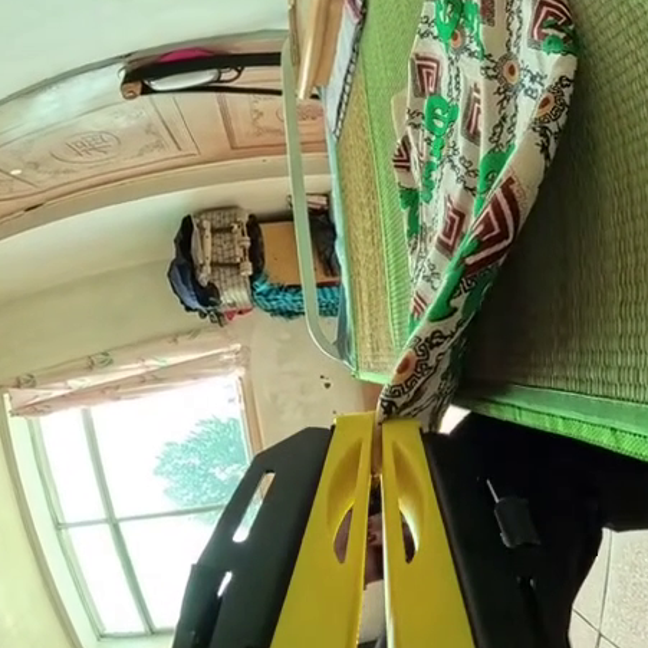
Input: Where along the depth axis is the shirt at pixel (474, 147), counting from the camera in m? Round it. Tell me briefly.
Output: Maybe 0.3 m.
Input: am i right that the spot at (628, 217) is further from camera than the spot at (493, 367)
Output: no
Input: I need to know which is nearer the camera, the spot at (328, 381) or the spot at (96, 216). Tell me briefly.
Output: The spot at (96, 216) is nearer the lens.
